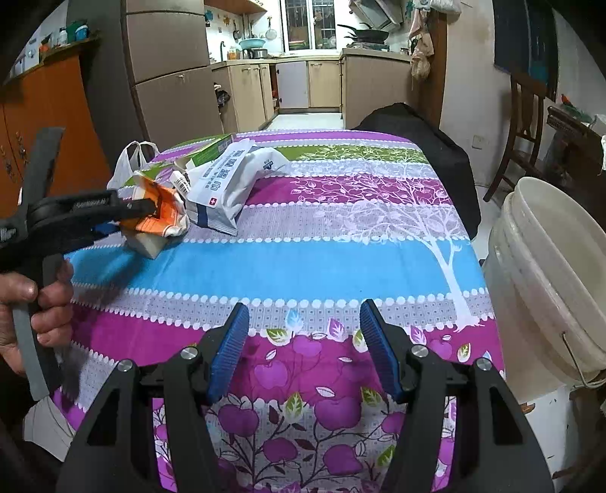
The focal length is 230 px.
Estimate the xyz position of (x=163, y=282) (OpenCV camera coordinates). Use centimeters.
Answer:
(-13.1, 2.9, 18.4)

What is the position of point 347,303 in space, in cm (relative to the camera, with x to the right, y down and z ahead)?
(3.0, 3.8, 16.2)

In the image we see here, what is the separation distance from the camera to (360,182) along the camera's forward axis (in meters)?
0.27

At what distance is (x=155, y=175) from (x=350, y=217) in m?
0.38

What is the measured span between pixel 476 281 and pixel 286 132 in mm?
428

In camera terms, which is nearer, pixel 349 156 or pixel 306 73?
pixel 349 156

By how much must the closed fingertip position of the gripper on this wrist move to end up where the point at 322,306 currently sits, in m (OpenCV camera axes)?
(0.011, 0.004, 0.032)

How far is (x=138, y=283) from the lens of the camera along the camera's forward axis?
0.18 metres

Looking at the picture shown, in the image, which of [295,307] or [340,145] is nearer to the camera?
[295,307]

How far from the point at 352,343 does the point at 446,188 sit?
1052mm

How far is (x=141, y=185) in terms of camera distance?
0.21 meters

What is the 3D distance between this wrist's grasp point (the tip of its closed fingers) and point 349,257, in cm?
7.9

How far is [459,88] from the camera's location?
2.883 feet

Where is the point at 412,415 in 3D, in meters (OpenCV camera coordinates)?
(0.030, 0.046, 0.048)

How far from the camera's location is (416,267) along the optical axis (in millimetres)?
180

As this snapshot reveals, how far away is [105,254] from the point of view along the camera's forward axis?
0.22 metres

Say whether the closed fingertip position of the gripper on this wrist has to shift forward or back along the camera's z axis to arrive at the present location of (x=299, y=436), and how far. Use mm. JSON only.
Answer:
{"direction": "back", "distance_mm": 29}

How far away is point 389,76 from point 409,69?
0.16 m

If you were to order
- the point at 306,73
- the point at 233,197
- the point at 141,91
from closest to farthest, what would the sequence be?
the point at 233,197
the point at 141,91
the point at 306,73

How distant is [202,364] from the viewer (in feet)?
0.23

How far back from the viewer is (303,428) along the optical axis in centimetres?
10.4

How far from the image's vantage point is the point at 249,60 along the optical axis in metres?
1.51

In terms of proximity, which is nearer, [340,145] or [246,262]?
[246,262]

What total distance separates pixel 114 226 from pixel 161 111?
0.89 metres

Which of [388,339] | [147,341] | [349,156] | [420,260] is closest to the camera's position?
[388,339]

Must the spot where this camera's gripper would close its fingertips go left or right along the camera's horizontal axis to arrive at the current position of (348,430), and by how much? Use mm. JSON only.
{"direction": "right", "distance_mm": 24}

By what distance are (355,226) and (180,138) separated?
1.06 m
